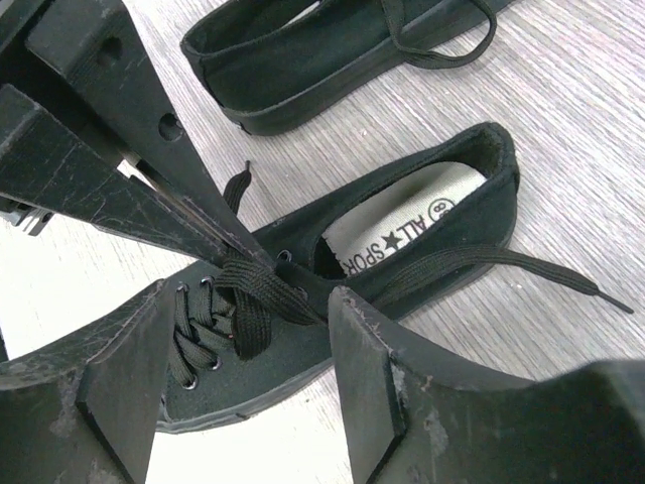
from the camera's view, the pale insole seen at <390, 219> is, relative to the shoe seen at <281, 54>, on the right.
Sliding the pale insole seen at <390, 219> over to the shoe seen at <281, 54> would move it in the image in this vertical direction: up.
